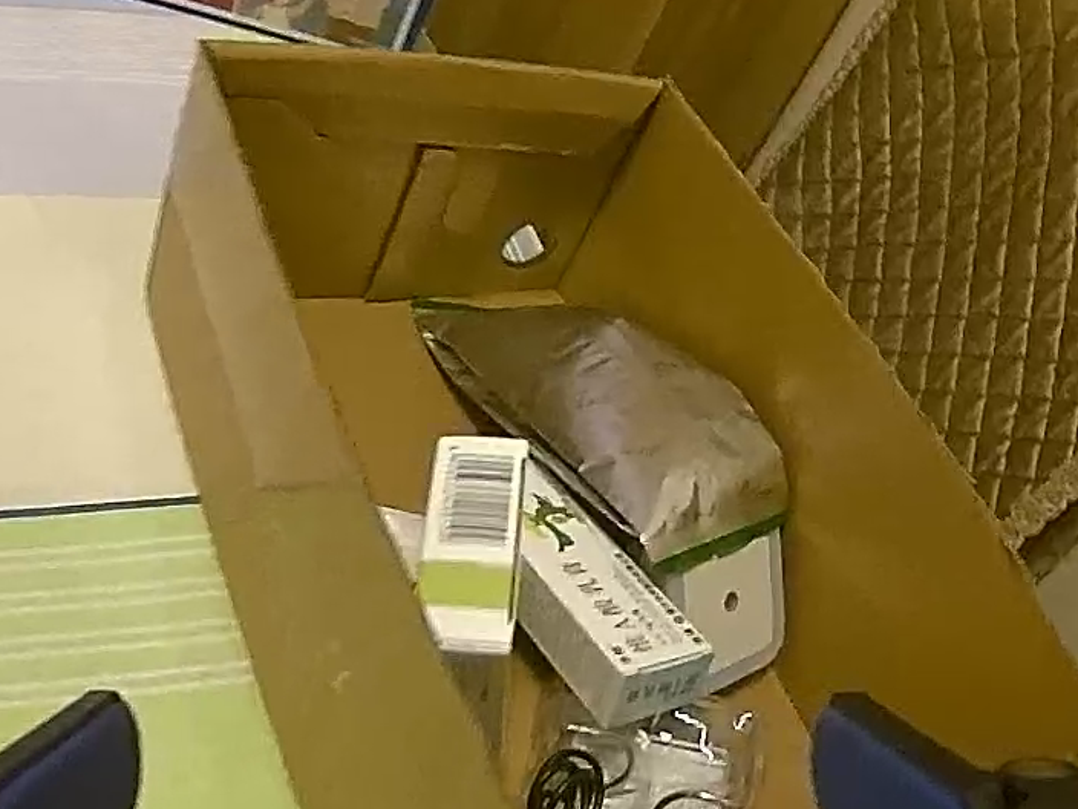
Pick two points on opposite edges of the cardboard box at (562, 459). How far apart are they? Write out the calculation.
Physical size ~ 24.5 cm
Edge pixels: (233, 598), (860, 335)
Apparent size = sqrt((860 - 233)**2 + (598 - 335)**2) = 680 px
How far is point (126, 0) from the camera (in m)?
0.622
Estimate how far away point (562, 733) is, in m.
0.371
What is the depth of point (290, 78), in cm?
40.8
